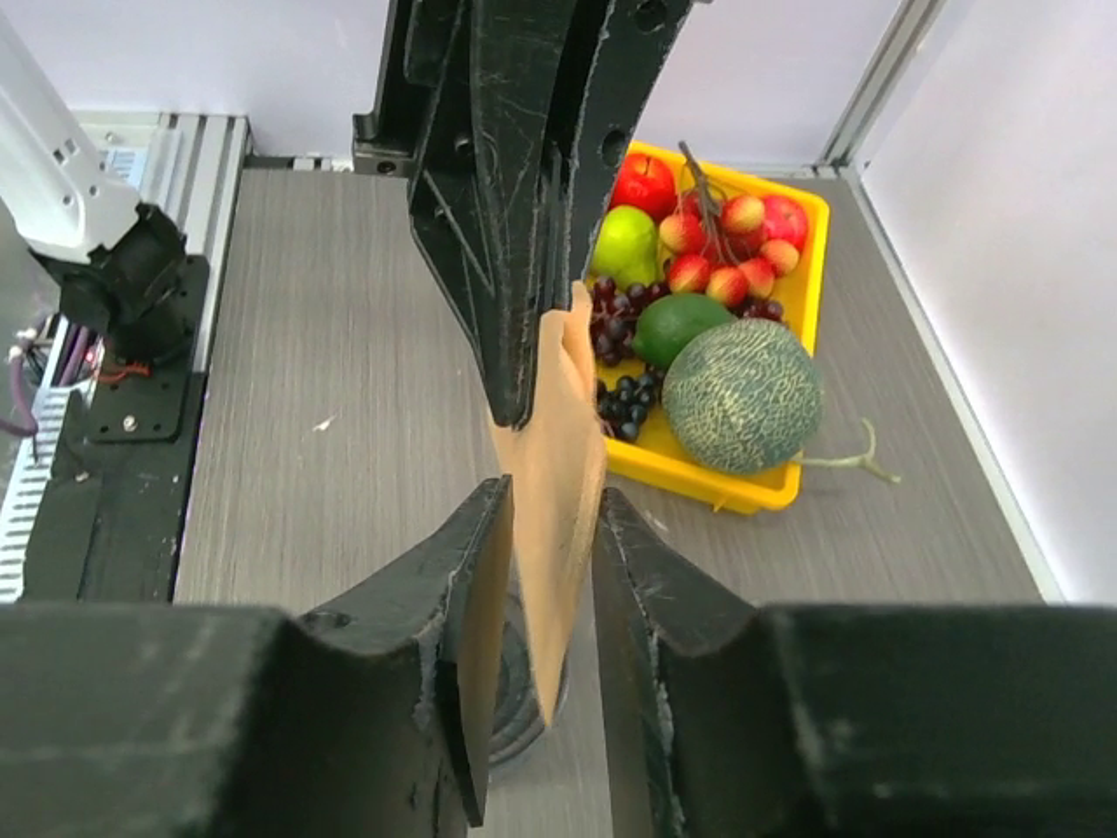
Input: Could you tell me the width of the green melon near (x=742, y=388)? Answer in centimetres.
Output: Approximately 11.1 cm
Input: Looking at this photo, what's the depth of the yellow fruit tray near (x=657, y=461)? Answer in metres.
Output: Approximately 0.532 m
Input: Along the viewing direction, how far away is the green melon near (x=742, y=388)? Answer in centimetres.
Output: Approximately 47.6 cm
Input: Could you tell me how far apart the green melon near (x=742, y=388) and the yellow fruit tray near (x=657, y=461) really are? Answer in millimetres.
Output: Approximately 94 mm
